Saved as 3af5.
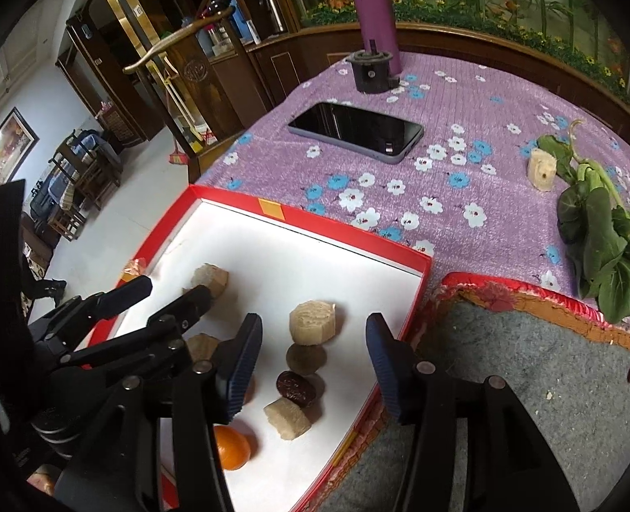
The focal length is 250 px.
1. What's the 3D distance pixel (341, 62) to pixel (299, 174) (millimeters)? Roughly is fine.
350 mm
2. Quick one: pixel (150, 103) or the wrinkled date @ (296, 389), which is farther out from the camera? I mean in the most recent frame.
pixel (150, 103)
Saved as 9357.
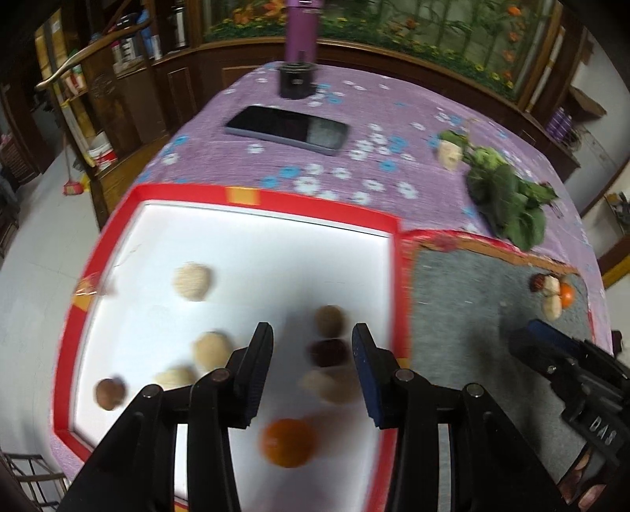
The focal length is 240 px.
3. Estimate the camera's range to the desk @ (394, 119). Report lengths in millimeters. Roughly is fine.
335 mm
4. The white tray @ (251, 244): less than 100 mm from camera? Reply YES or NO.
NO
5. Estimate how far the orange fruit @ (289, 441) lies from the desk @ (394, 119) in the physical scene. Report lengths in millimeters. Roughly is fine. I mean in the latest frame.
437 mm
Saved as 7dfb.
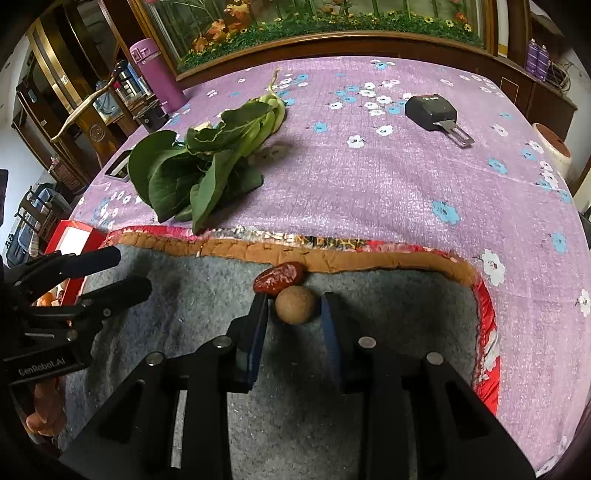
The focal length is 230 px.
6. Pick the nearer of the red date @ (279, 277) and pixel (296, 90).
the red date @ (279, 277)
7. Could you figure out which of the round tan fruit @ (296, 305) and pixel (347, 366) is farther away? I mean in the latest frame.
the round tan fruit @ (296, 305)
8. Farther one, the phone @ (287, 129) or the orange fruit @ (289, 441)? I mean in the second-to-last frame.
the phone
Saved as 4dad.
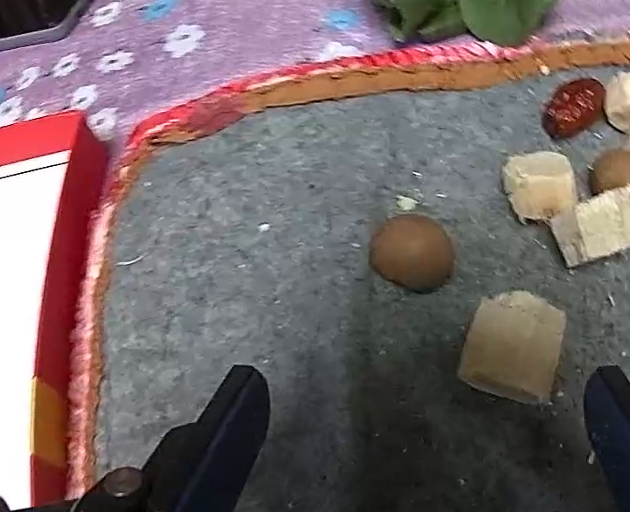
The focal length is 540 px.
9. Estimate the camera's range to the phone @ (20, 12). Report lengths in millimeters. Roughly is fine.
309 mm
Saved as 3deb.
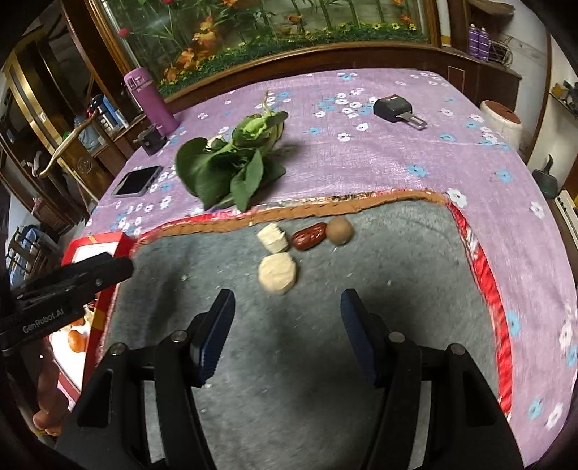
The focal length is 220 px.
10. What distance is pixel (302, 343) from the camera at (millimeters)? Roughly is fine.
146 mm
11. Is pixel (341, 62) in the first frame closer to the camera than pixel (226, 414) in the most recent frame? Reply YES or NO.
NO
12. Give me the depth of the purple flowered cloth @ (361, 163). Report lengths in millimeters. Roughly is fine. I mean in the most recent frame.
233 mm
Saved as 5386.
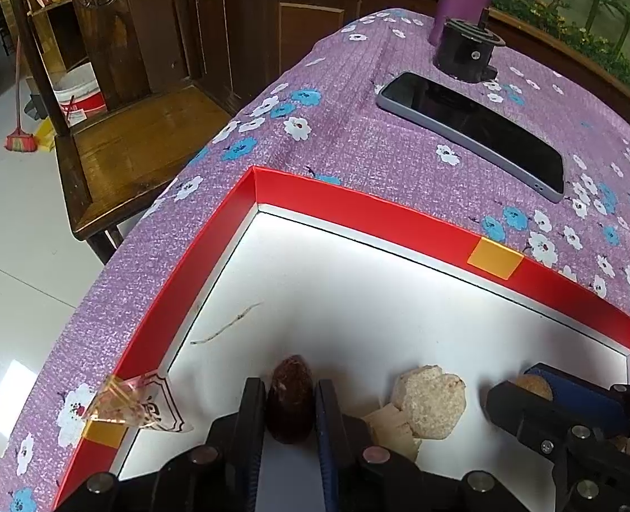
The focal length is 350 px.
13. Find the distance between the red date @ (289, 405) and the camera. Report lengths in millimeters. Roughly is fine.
108 mm
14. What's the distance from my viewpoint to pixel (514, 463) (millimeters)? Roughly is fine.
111 mm
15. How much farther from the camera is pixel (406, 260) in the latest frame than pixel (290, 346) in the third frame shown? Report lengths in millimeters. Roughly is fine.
47 mm
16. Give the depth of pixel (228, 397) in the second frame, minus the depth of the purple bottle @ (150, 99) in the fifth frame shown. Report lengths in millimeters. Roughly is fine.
-336 mm
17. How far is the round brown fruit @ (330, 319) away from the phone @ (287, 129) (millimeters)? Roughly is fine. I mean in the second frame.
242 mm
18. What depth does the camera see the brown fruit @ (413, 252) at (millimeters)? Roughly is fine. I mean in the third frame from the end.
161 mm
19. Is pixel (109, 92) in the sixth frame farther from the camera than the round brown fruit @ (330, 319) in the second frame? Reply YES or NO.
YES
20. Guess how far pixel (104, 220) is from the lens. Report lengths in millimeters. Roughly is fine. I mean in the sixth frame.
506 mm
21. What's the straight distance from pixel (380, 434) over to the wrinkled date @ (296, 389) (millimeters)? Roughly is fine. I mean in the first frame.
60 mm
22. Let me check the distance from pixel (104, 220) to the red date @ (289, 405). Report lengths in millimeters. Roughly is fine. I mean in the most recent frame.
540 mm
